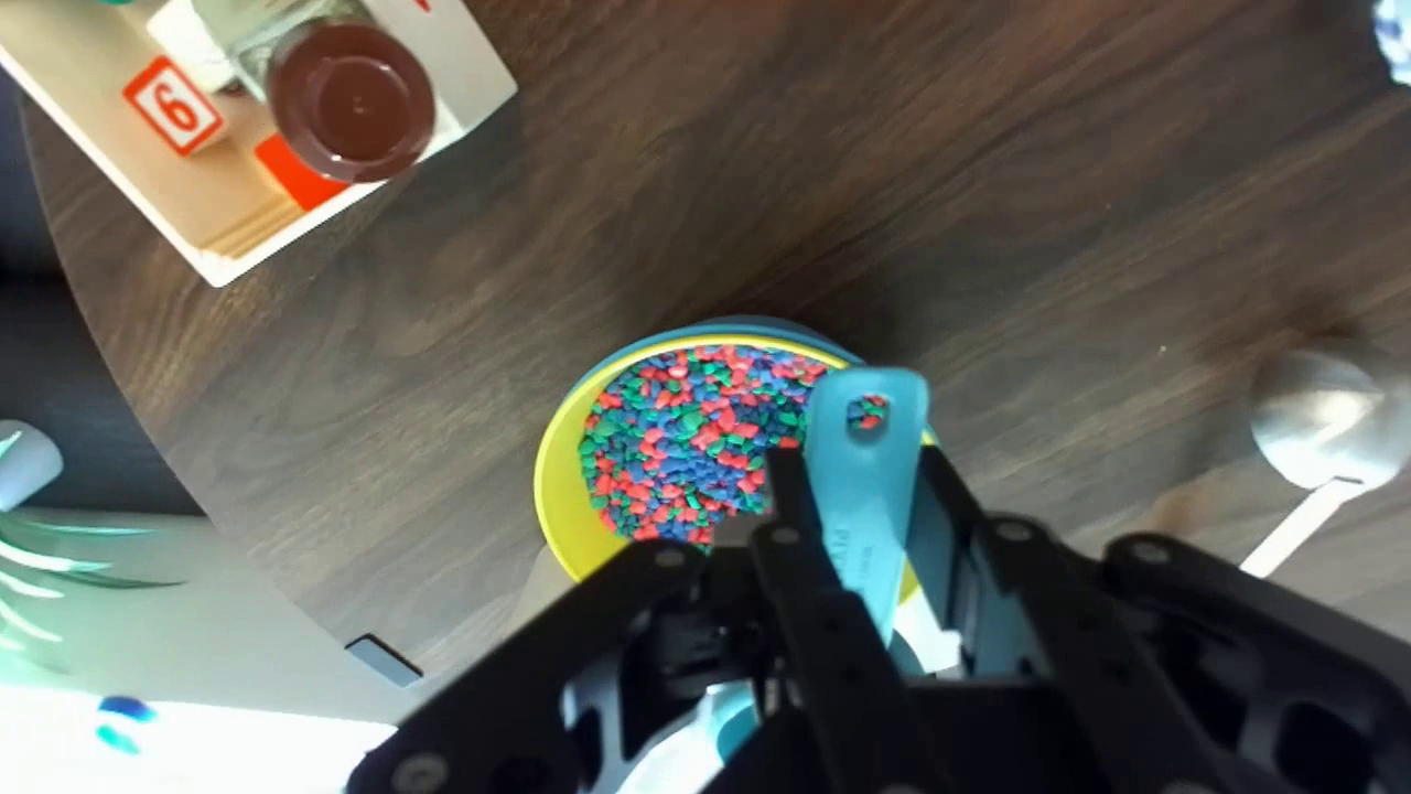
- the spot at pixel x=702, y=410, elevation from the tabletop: 5.4 cm
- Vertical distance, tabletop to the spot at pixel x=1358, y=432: 4.9 cm
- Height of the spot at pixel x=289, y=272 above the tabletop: 0.0 cm
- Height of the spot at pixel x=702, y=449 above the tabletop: 5.2 cm
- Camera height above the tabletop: 32.7 cm
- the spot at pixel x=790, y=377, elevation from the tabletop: 5.2 cm
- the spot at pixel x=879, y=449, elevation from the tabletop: 20.0 cm
